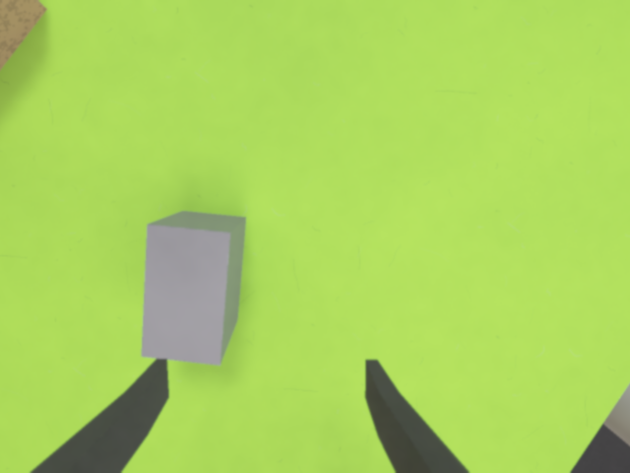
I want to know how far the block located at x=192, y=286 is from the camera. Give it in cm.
20.5cm

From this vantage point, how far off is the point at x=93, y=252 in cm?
26.6cm

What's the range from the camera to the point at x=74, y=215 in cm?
26.2cm

